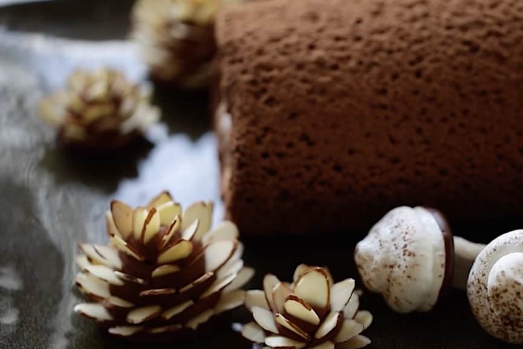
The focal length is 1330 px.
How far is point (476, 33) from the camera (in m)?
0.400
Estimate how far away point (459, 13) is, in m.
0.405
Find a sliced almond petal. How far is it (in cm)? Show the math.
Pixel: (98, 270)
Endpoints: (76, 259), (123, 283)
Size in the image = sqrt((123 - 76)^2 + (283 - 259)^2) = 53 px
Physical size ≈ 1.5 cm
Distance from the camera = focal length * physical size / size in the image = 1330 * 1.5 / 53 = 37.6 cm
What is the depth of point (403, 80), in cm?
39.6
